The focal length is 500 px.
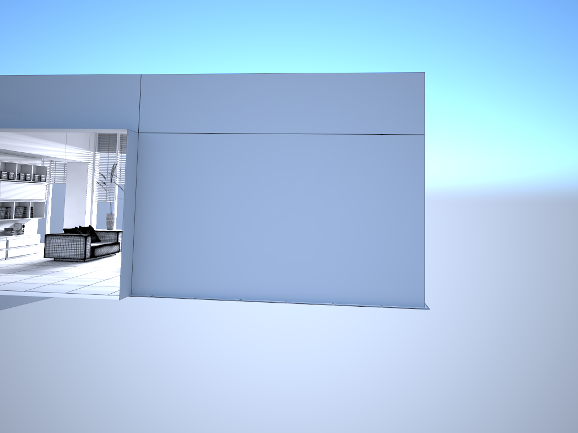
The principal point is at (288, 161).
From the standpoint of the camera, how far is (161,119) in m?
6.92

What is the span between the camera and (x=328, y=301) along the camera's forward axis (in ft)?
21.2

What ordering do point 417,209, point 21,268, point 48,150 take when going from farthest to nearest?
point 48,150
point 21,268
point 417,209

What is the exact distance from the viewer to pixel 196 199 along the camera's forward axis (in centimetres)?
677

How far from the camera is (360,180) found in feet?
21.5

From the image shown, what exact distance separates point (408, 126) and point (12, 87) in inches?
222

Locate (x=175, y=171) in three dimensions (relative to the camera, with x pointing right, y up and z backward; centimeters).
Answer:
(-156, -14, -684)

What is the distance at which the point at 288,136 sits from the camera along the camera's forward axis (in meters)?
6.70

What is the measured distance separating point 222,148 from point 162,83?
126cm

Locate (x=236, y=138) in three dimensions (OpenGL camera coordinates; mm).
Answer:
(-712, 311, -6780)

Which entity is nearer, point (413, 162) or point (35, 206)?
point (413, 162)

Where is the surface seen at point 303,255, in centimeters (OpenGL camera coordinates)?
(20, -125, -655)

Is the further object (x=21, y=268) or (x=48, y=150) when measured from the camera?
(x=48, y=150)

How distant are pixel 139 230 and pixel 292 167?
2.27 metres

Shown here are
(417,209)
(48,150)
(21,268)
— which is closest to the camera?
(417,209)

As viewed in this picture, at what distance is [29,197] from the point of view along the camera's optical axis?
1126cm

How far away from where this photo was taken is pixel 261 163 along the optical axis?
672 cm

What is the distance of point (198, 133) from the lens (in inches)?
269

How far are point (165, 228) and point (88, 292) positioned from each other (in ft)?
4.61

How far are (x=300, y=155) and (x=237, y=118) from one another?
3.32ft

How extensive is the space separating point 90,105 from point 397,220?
4538 millimetres

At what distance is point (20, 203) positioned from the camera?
37.2 ft

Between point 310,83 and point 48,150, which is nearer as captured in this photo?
point 310,83
